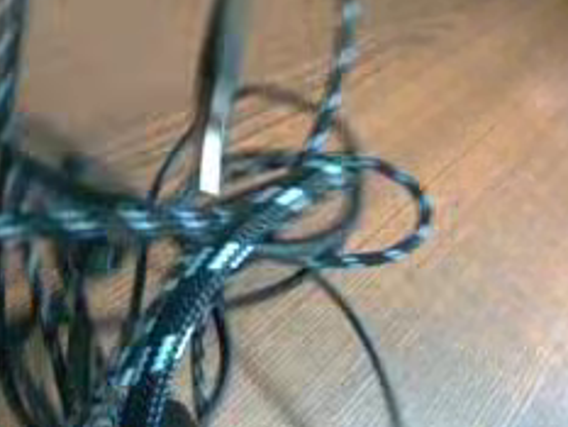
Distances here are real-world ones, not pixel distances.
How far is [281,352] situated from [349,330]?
44mm

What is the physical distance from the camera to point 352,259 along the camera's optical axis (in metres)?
0.381

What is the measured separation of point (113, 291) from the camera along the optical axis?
0.293m

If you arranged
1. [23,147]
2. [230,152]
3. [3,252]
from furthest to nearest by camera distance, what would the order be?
[230,152], [23,147], [3,252]

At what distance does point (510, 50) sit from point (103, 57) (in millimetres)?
394

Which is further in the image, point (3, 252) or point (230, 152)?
point (230, 152)

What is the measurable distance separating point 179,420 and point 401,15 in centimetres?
52.9

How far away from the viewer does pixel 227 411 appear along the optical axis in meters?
0.297

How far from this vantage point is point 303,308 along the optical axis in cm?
35.2

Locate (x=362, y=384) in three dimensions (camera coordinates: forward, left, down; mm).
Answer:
(346, -30, 71)

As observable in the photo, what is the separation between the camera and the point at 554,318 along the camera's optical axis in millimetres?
463

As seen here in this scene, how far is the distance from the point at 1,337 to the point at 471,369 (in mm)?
230

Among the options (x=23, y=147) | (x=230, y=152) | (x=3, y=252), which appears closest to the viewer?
(x=3, y=252)

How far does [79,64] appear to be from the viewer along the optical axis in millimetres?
355

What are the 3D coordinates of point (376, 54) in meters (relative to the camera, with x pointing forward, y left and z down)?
(0.528, -0.058, -0.104)

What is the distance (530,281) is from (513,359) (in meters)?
0.067

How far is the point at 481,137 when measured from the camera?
1.773ft

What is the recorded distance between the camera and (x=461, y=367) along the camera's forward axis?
393 millimetres

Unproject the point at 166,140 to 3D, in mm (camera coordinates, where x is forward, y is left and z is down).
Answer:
(360, 55, -34)

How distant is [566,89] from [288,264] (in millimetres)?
408

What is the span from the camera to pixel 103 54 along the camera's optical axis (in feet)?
1.209

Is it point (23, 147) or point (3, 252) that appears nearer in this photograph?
point (3, 252)
